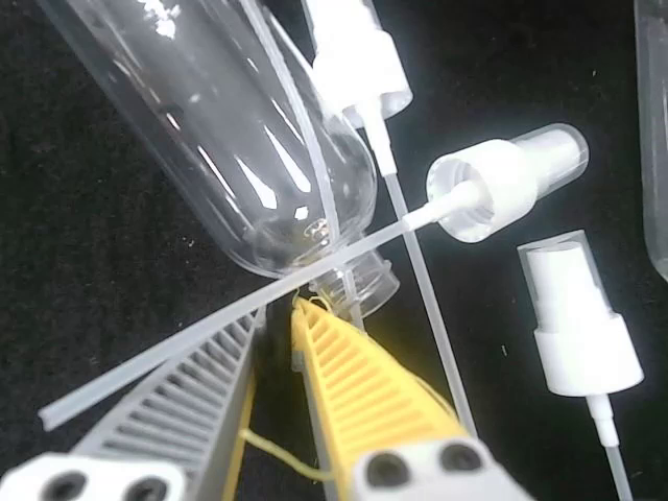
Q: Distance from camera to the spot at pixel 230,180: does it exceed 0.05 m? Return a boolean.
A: true
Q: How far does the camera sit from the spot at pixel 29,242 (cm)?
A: about 13.5 cm
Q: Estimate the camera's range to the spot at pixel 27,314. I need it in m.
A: about 0.133 m
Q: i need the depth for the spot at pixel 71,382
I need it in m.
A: about 0.132 m
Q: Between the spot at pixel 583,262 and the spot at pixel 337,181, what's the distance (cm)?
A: about 7.4 cm
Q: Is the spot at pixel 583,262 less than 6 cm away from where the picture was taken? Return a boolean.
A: false
